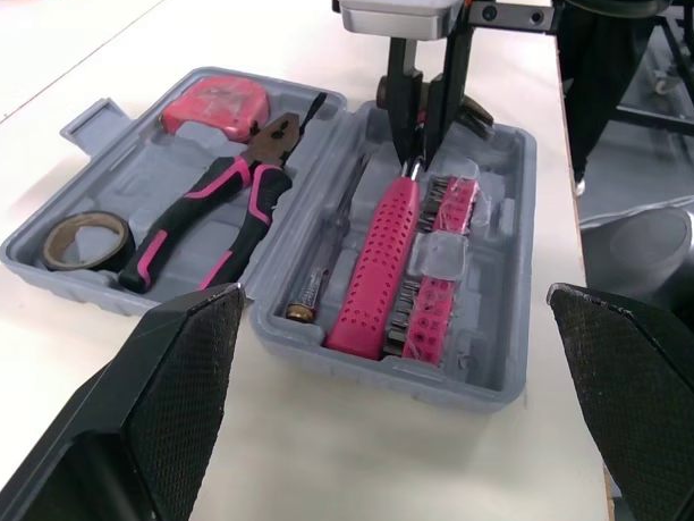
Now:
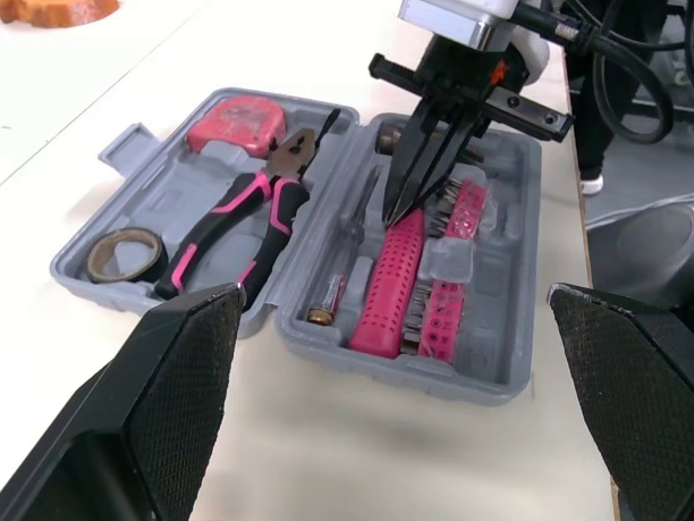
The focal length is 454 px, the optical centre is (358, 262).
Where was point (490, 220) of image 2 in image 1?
[483, 215]
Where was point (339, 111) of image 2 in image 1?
[325, 96]
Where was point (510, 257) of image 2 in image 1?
[504, 255]
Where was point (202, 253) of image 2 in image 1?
[173, 241]
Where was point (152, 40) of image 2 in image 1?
[128, 15]
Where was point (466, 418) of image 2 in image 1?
[456, 426]
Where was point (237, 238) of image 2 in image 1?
[212, 227]
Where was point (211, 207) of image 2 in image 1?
[184, 191]
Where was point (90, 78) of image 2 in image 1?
[57, 51]
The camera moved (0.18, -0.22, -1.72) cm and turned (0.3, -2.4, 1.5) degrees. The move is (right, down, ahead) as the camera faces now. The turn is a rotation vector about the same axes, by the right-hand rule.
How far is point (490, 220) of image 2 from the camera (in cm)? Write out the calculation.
In image 1: (483, 215)
Lens distortion: small
Without the rotation = (483, 215) rotated by (-0.3, 2.4, -1.5) degrees = (502, 213)
Shift in x = 502 - 490 = 12 px
Pixels from centre = 502 - 358 = 144 px
Depth = (focal length · move right - pixels from centre · move ahead) / shift = (454 · 0.18 - 144 · (-1.72)) / 12 = (81.72 - (-247.68)) / 12 = 329.4 / 12 = 27.4 cm
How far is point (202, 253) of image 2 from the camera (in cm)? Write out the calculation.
In image 1: (173, 241)
Lens distortion: small
Without the rotation = (173, 241) rotated by (-0.3, 2.4, -1.5) degrees = (194, 248)
Shift in x = 194 - 202 = -8 px, too small to triangulate
Estimated depth ≈ 25.2 cm
